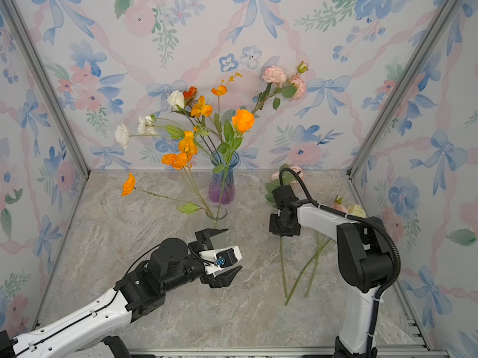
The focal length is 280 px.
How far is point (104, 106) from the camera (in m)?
1.026
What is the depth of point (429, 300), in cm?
85.0
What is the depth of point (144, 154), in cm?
120.1
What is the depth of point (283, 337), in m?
0.816
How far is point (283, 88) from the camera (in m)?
0.904
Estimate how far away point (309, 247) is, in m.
1.001
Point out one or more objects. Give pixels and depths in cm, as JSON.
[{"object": "orange-red gerbera flower stem", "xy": [189, 95], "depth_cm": 87.7}, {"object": "orange rose flower stem", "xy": [243, 120], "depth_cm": 78.0}, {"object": "pink carnation flower spray", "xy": [292, 86], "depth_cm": 93.1}, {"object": "orange poppy flower spray", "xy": [200, 110], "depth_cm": 87.5}, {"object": "white lisianthus flower stem", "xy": [148, 125], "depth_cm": 81.4}, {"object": "blue purple glass vase", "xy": [222, 187], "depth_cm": 106.6}]
